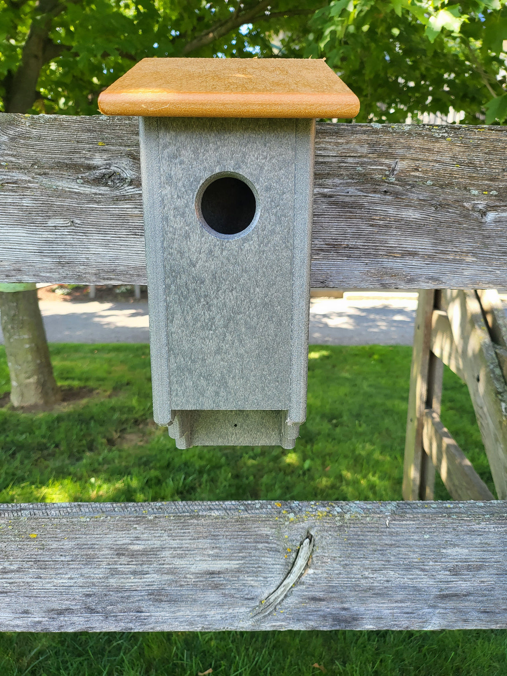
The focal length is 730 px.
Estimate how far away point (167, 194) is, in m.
0.370
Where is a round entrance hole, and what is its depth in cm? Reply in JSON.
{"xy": [228, 206], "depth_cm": 46.7}
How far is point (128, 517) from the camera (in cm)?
39.7
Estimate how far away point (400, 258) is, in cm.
41.0
